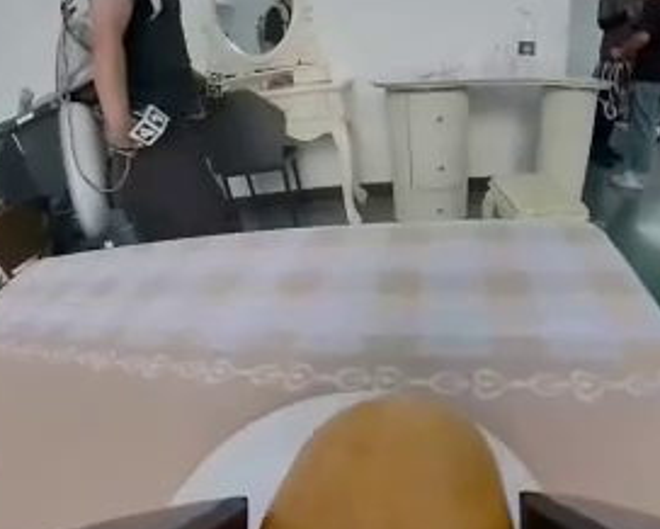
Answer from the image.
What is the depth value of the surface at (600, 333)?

158 mm

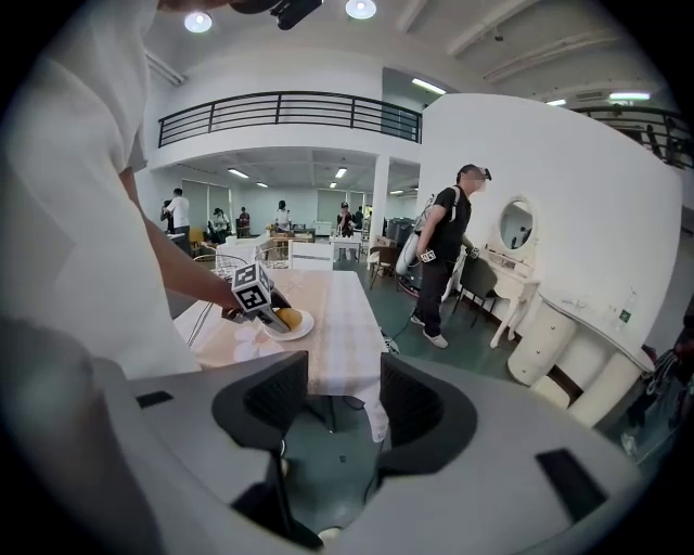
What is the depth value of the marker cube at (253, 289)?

309 mm

